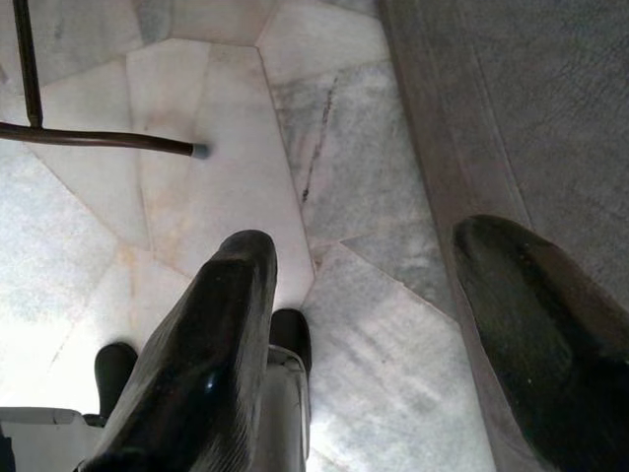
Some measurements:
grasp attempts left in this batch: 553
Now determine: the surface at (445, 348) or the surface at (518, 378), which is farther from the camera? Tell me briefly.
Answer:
The surface at (445, 348), it's more distant.
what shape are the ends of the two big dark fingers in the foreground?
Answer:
They're rounded at the tips.
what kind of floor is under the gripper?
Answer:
pale, irregular stone tiling
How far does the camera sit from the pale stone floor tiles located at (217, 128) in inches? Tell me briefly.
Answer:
Maybe 27.2 in.
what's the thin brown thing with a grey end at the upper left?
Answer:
a brown rod or tube, maybe a furniture leg
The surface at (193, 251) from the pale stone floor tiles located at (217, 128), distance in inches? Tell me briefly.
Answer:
Looks like 8.6 in.
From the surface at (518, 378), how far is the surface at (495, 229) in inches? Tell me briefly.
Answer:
I get 1.2 in.
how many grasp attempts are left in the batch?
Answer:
553 grasp attempts
